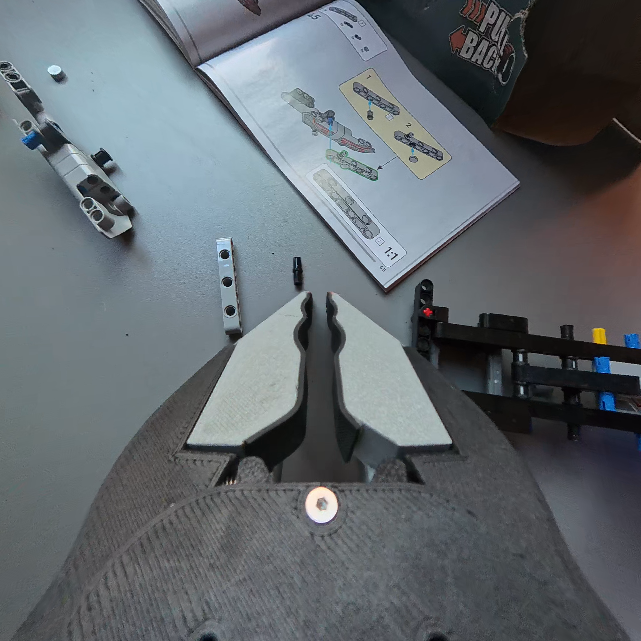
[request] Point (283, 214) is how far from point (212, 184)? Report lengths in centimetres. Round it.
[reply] 5 centimeters
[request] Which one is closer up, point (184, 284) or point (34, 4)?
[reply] point (184, 284)
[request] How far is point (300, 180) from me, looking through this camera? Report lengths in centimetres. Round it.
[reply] 17 centimeters
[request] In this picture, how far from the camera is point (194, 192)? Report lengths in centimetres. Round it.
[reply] 16 centimeters
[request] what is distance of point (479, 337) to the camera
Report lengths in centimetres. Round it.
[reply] 13 centimeters
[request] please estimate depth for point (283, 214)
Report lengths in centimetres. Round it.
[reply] 16 centimeters
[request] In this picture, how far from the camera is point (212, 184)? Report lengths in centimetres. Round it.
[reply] 16 centimeters
